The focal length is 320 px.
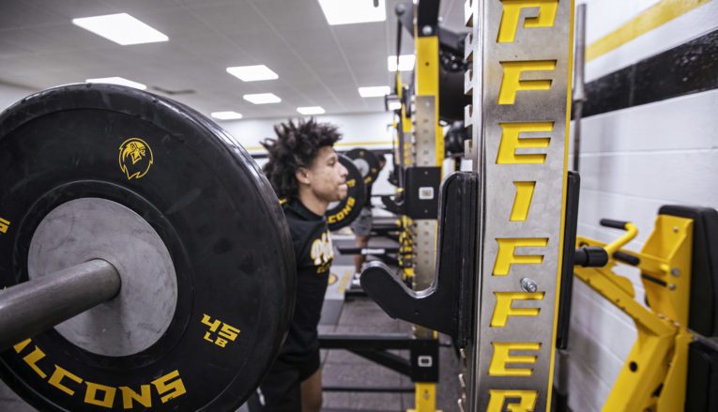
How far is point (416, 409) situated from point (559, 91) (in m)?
1.94

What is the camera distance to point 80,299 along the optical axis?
0.44 metres

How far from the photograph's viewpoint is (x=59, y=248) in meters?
0.54

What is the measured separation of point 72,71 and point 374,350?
5593 millimetres

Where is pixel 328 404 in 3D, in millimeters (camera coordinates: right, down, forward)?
(-202, 1295, 2084)

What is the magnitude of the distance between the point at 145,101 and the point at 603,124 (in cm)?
185

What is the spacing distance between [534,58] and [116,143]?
610 millimetres

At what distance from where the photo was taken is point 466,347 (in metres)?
0.51

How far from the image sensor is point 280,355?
1.28 meters

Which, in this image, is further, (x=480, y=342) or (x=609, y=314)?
(x=609, y=314)

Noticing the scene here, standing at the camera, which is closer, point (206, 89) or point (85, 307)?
point (85, 307)

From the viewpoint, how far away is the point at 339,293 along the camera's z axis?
4027 mm

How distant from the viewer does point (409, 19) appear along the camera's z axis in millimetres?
1786

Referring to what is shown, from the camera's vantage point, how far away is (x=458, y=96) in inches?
74.0

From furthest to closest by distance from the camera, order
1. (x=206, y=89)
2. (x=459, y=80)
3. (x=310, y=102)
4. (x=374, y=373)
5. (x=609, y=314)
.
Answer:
(x=310, y=102)
(x=206, y=89)
(x=374, y=373)
(x=459, y=80)
(x=609, y=314)

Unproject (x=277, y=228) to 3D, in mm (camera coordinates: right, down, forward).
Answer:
(-118, 33, 461)

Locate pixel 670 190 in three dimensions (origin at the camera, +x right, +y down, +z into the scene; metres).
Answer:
(1.13, -0.06, 1.16)

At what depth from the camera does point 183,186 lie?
479 mm

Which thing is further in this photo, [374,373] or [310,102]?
[310,102]

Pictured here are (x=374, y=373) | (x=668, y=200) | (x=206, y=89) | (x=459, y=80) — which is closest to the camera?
(x=668, y=200)

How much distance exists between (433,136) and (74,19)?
11.1ft

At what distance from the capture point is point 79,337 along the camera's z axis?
0.55m

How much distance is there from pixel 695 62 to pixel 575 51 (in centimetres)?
65
